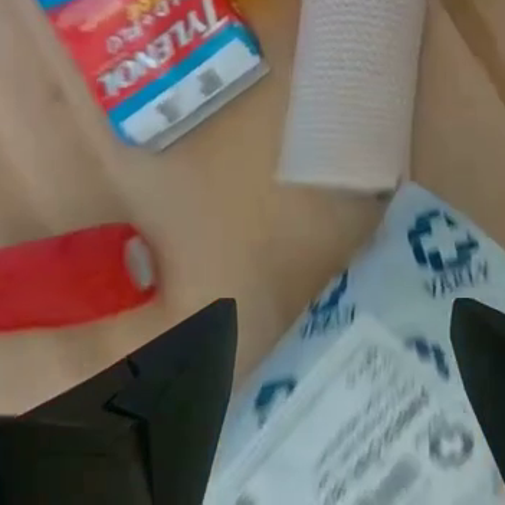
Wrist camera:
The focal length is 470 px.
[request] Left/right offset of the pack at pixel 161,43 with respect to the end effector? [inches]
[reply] 3.0 inches to the left, roughly.
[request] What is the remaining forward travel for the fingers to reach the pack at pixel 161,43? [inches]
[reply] Looks like 5.2 inches.
